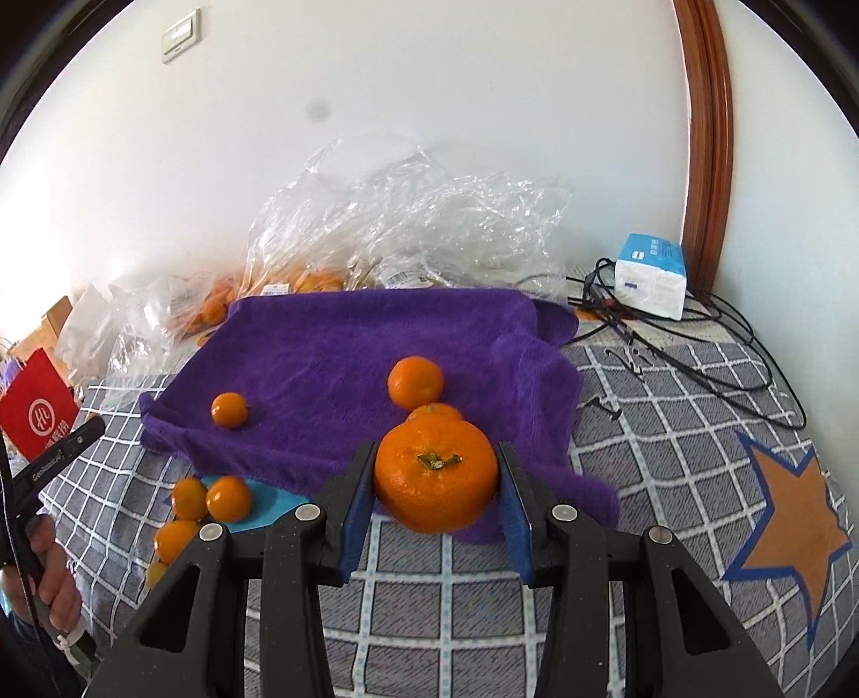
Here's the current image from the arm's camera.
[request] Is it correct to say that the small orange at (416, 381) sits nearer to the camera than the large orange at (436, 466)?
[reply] no
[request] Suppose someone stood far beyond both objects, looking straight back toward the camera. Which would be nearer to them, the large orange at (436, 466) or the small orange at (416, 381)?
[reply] the small orange
